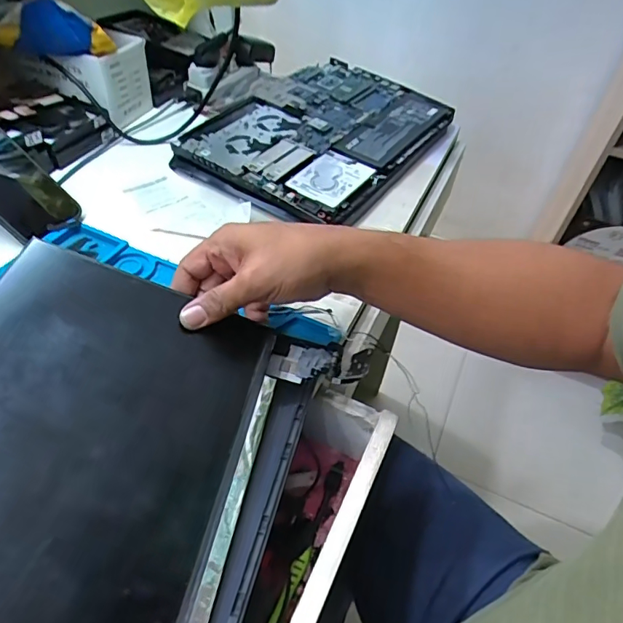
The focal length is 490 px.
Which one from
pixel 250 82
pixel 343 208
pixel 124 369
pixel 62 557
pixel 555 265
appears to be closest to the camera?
pixel 62 557

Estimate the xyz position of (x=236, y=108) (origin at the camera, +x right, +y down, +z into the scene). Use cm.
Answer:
(-11.4, -30.6, 73.6)

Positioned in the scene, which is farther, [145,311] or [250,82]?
[250,82]

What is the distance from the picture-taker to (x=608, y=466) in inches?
47.43

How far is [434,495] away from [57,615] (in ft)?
1.258

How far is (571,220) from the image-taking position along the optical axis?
109.0 centimetres

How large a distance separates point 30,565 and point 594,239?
120.8cm

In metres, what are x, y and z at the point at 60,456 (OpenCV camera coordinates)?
(-0.155, 0.089, 0.300)

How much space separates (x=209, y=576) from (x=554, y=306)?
31.1cm

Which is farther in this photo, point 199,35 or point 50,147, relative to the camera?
point 199,35

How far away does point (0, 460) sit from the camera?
28.8 cm

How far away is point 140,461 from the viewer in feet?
1.030

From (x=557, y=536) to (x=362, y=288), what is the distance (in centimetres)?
96.3

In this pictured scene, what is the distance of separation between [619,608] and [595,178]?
38.69 inches

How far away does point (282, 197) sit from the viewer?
560 mm

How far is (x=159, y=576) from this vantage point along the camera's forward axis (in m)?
0.284

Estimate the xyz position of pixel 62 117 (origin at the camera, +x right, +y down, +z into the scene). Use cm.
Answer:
(-31.7, -24.7, 62.2)

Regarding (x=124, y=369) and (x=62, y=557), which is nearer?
(x=62, y=557)

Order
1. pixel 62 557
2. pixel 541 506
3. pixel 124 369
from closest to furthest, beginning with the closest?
pixel 62 557 < pixel 124 369 < pixel 541 506

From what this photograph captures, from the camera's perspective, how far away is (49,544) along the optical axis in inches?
10.81

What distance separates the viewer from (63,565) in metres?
0.272

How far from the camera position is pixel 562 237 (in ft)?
3.697

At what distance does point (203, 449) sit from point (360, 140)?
1.590 ft
